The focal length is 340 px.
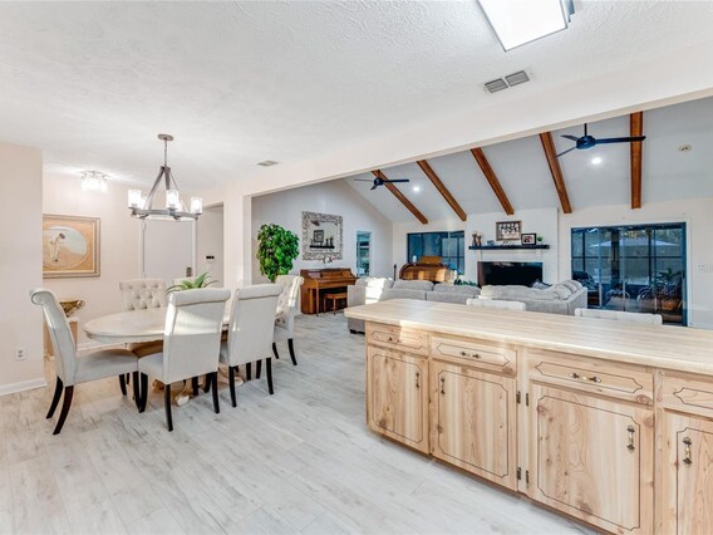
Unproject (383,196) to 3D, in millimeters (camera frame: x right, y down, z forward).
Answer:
(728, -1976, 9609)

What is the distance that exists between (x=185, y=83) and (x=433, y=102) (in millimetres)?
1857

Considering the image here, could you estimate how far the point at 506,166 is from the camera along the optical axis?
7.14 metres

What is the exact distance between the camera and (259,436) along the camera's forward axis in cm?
249

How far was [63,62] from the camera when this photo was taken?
79.3 inches

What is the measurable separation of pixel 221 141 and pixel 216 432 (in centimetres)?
273

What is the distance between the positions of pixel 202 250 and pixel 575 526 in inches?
240

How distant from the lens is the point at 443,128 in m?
3.17

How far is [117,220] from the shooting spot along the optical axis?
5.10m

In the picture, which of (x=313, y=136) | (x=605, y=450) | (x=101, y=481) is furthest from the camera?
(x=313, y=136)

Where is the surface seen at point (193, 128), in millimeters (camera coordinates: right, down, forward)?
(-1515, -1288, 3130)

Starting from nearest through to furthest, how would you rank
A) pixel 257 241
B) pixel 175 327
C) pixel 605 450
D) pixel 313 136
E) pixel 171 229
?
1. pixel 605 450
2. pixel 175 327
3. pixel 313 136
4. pixel 171 229
5. pixel 257 241

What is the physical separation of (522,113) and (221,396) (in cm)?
356

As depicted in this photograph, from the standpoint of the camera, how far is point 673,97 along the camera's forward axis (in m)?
2.24

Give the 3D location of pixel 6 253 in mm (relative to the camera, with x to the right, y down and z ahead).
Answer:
(-3461, -143, 3256)

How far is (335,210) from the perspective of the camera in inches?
348

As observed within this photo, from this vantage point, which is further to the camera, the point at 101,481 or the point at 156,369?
the point at 156,369

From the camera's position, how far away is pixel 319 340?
527 cm

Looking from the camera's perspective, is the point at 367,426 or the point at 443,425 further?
the point at 367,426

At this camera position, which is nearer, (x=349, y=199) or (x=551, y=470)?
(x=551, y=470)

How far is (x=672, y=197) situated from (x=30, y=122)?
31.7ft

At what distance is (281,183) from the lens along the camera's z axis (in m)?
4.67

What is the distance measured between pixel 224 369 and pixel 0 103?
305 centimetres
